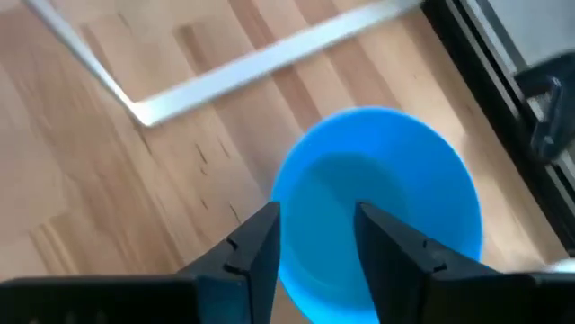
Q1. Moving forward 1 inch along where it's aimed, does the hand stay short of the blue bowl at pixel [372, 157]? Write 1 for yes and 0 for no.
A1. 1

Q2. Which way to the blue bowl from the tool tip, left or right? Use a full sentence.
A2. Compared with the jaws, the blue bowl is off to the right.

